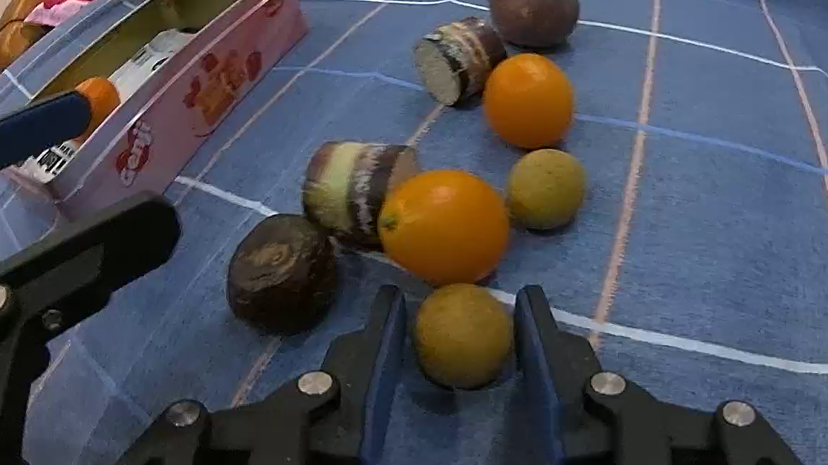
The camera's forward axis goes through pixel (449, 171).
From the gripper camera's point of view, where exactly is the round dark root? Please answer with x, y, z in centimetres using the axes x right, y down, z forward.
(3.7, -8.7, 20.2)
